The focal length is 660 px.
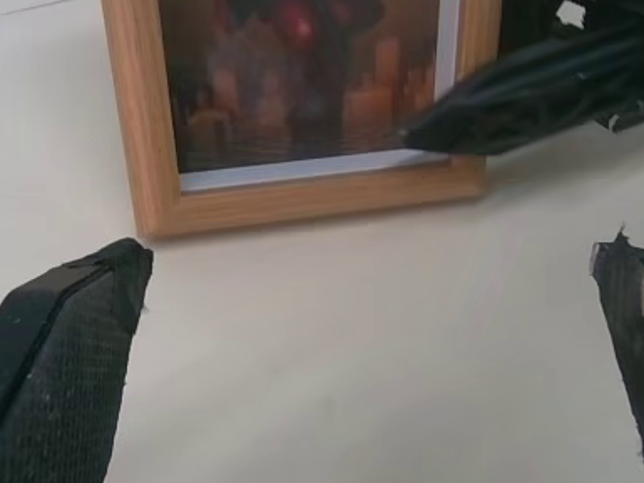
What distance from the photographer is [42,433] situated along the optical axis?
6.8 centimetres

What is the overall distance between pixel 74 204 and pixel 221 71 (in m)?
0.070

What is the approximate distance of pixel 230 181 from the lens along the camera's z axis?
21.2 cm

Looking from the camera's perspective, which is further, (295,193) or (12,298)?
(295,193)

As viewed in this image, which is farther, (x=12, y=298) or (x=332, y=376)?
(x=332, y=376)

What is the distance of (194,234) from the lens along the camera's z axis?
21.6 centimetres

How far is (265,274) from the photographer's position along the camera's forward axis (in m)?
0.206

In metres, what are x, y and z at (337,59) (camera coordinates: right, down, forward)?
(0.005, -0.057, 0.203)

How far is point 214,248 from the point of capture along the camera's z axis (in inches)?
8.36

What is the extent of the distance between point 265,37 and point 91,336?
13.7 centimetres

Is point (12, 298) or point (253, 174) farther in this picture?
point (253, 174)

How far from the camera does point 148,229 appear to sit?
0.209 meters

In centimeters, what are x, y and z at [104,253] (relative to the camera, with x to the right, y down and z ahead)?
(-3.1, 0.2, 9.4)

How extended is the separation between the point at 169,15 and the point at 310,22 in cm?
4.2

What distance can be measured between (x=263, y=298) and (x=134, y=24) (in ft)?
0.289

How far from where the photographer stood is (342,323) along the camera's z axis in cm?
19.5

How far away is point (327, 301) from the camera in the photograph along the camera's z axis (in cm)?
20.0

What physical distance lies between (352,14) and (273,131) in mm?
44

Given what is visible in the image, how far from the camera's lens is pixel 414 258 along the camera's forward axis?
0.212m

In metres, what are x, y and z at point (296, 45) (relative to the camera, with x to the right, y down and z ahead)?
(-0.008, -0.060, 0.199)

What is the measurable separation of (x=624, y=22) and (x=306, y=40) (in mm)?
95
